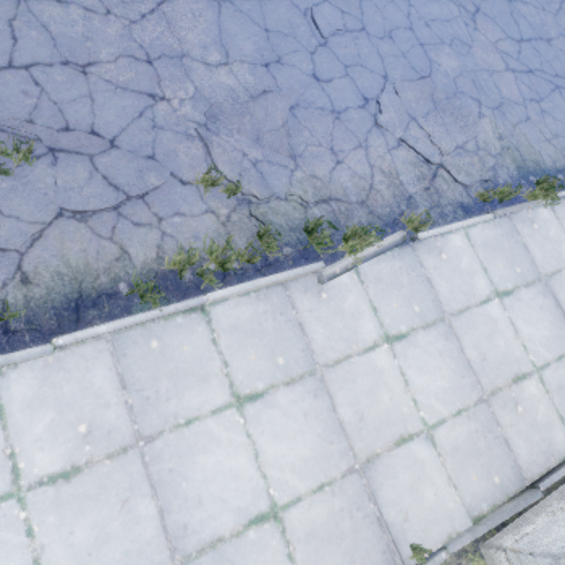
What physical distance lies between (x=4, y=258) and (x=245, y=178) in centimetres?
272

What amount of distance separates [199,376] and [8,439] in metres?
1.72

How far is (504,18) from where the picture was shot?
9.74 m

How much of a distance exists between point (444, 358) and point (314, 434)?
6.58 feet

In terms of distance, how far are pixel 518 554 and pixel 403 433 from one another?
4.62ft

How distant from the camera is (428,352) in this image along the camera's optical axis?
6409mm

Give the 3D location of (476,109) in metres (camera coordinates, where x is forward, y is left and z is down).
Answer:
(8.41, -3.05, -2.80)

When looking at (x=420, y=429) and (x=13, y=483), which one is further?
(x=420, y=429)

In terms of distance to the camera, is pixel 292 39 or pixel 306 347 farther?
pixel 292 39

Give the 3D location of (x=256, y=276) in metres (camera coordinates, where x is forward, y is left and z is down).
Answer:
(5.64, 0.31, -0.09)

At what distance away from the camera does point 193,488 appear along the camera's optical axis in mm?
4713

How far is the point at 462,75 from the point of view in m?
8.55

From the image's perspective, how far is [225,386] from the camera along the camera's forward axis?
5123 millimetres

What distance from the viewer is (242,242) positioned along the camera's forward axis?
5.68 metres

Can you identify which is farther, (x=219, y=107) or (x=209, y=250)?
(x=219, y=107)

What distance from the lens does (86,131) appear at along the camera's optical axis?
17.0 ft

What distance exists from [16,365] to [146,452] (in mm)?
1353

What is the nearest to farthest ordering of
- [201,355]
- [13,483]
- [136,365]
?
[13,483], [136,365], [201,355]

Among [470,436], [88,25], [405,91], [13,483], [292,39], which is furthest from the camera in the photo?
[405,91]

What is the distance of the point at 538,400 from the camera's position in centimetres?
697

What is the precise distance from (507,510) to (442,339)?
185 centimetres

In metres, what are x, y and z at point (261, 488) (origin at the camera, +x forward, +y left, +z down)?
(5.00, 0.23, 1.86)

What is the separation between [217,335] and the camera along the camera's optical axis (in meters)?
5.23
